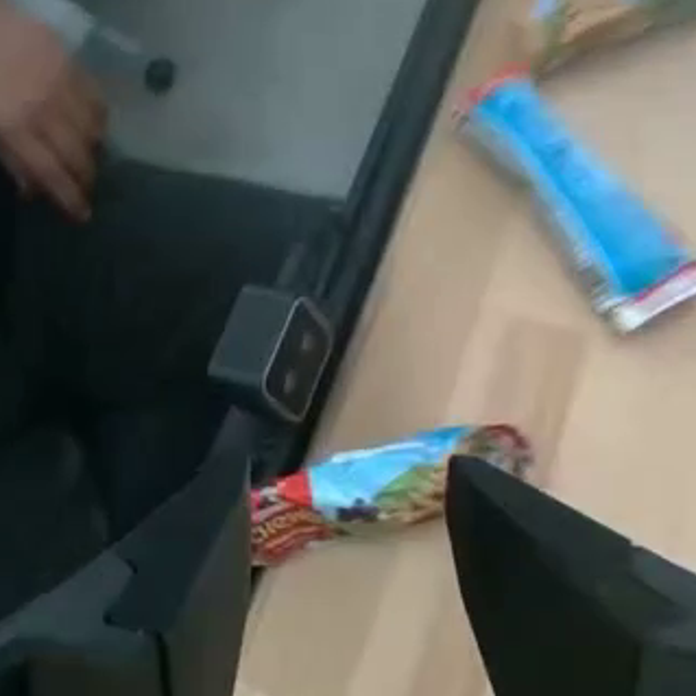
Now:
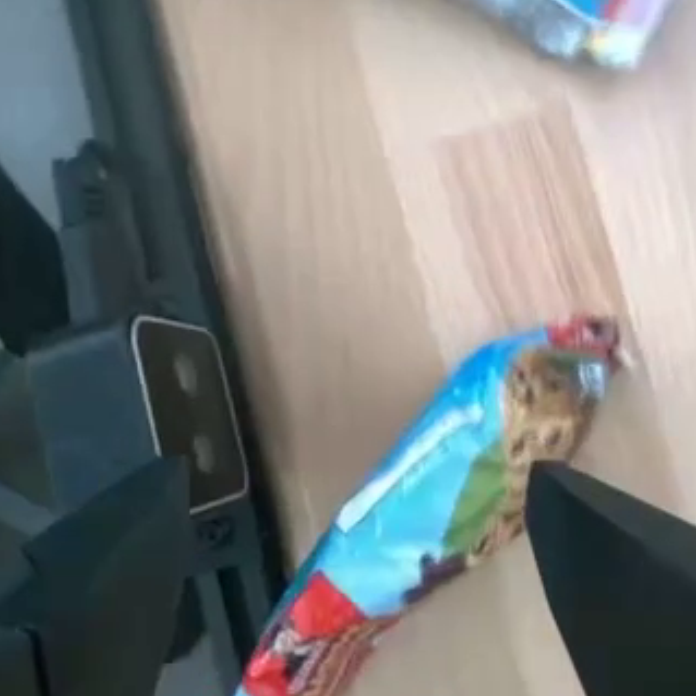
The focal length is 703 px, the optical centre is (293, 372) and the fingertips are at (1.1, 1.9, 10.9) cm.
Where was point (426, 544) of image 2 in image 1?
[365, 493]
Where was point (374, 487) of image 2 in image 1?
[361, 452]
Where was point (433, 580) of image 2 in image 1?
[357, 513]
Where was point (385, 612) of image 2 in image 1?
[323, 513]
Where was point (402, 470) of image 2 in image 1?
[381, 451]
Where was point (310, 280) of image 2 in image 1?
[403, 343]
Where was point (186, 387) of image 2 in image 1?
[304, 347]
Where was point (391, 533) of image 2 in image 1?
[353, 477]
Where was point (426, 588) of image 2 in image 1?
[351, 515]
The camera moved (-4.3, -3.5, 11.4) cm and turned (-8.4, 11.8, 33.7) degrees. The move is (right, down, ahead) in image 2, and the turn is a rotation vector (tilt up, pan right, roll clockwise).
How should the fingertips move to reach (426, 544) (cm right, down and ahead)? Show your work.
Match in image 1: (365, 493)
Lens distortion: small
With the camera's turn undone = (365, 493) rotated by (8.4, -11.8, -33.7) degrees = (252, 376)
Parallax in x = 252 - 426 = -174 px
Pixels from centre = 252 - 293 = -41 px
Depth = (focal length * move right - pixels from centre * move ahead) / parallax = (703 * (-4.3) - (-41) * 11.4) / (-174) = (-3022.9 - (-467.4)) / (-174) = -2555.5 / (-174) = 14.7 cm
Right of the camera = (x - centre x) * depth / focal length = (426 - 293) * 14.7 / 703 = 2.8 cm
Down from the camera = (y - centre y) * depth / focal length = (544 - 372) * 14.7 / 703 = 3.6 cm
From the fingertips = (right, down, depth) - fingertips = (2.8, 3.6, 14.7) - (1.1, 1.9, 10.9) = (1.7, 1.7, 3.8) cm
Is that point where the fingertips would close? no
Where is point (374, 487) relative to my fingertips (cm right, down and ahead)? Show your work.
Match in image 1: (361, 452)
Lens distortion: small
With the camera's turn undone = (361, 452) rotated by (8.4, -11.8, -33.7) degrees = (227, 345)
Parallax in x = 227 - 374 = -147 px
Pixels from centre = 227 - 293 = -66 px
Depth = (focal length * move right - pixels from centre * move ahead) / parallax = (703 * (-4.3) - (-66) * 11.4) / (-147) = (-3022.9 - (-752.4)) / (-147) = -2270.5 / (-147) = 15.4 cm
Right of the camera = (x - centre x) * depth / focal length = (374 - 293) * 15.4 / 703 = 1.8 cm
Down from the camera = (y - centre y) * depth / focal length = (487 - 372) * 15.4 / 703 = 2.5 cm
From the fingertips = (right, down, depth) - fingertips = (1.8, 2.5, 15.4) - (1.1, 1.9, 10.9) = (0.7, 0.6, 4.5) cm
Is that point where the fingertips would close? no
